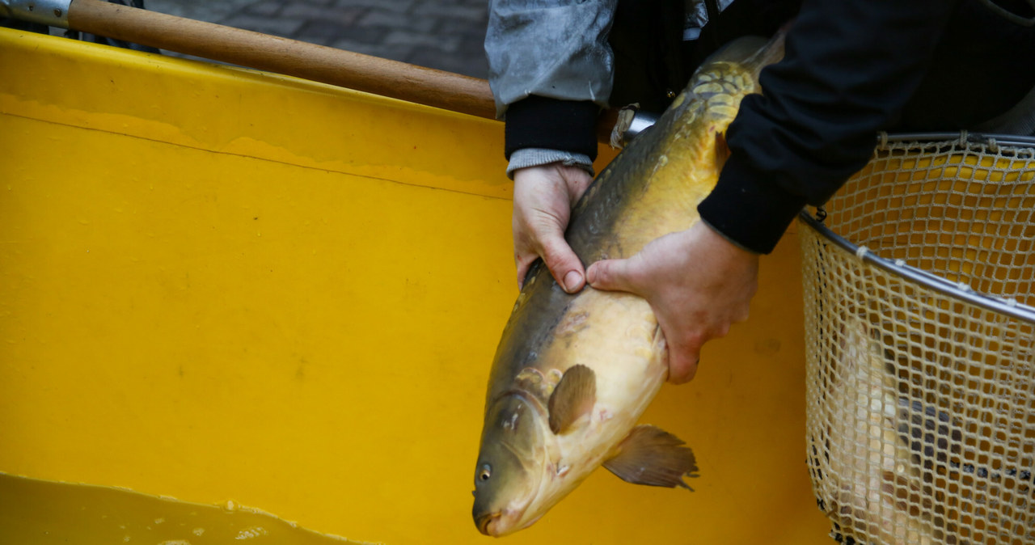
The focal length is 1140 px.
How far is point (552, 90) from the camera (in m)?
1.312
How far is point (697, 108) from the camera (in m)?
1.205
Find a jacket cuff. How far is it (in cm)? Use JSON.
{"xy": [749, 208], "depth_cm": 108.5}
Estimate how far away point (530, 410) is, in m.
1.169
